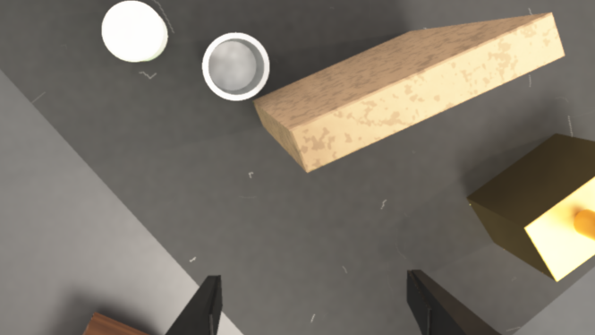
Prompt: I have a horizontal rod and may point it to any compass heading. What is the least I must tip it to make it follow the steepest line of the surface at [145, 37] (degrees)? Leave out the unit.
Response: 0

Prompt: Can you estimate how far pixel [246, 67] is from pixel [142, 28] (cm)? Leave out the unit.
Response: 7.1

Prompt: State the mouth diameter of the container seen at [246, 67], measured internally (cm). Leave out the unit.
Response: 3.0

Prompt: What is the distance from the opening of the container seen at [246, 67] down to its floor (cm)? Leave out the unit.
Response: 3.8

